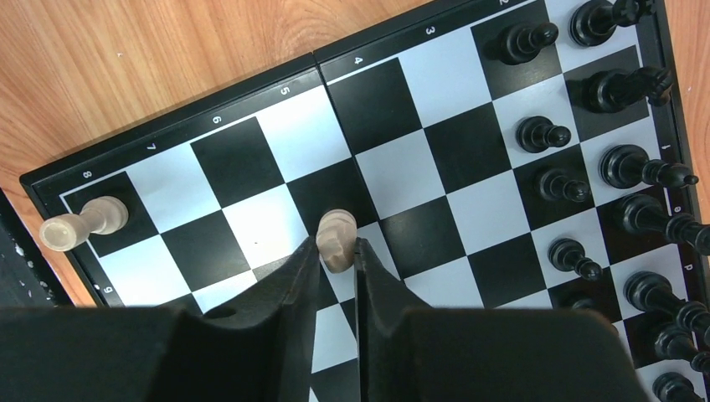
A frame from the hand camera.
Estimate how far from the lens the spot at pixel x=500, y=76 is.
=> about 0.151 m
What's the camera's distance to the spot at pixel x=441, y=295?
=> about 0.173 m
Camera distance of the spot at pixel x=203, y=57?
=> about 0.162 m
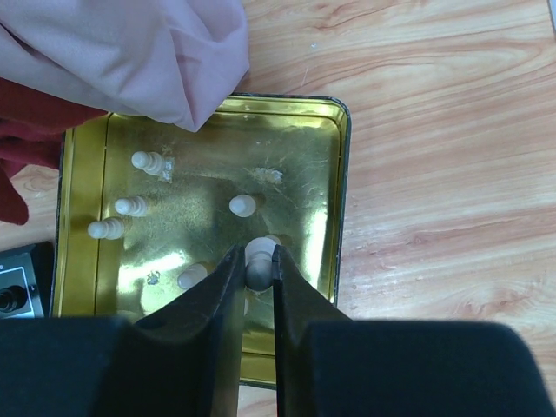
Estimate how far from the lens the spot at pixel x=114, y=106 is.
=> about 0.176 m
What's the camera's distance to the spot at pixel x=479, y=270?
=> about 0.253 m
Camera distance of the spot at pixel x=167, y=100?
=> about 0.168 m
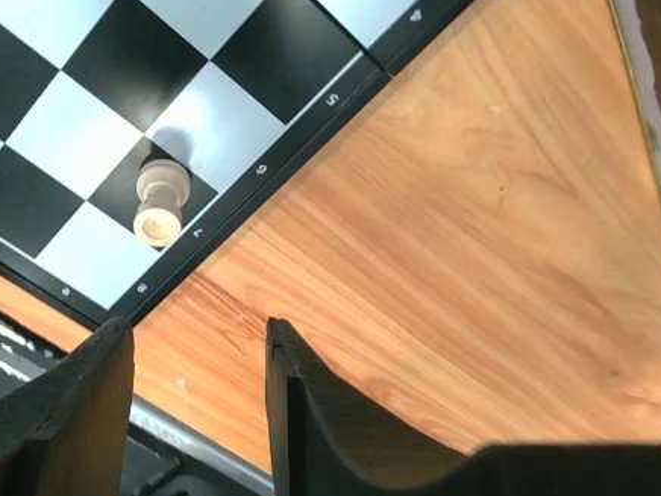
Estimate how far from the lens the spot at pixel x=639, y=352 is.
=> about 0.305 m
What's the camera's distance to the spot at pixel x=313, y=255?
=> about 0.253 m
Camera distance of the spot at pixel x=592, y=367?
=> about 0.306 m
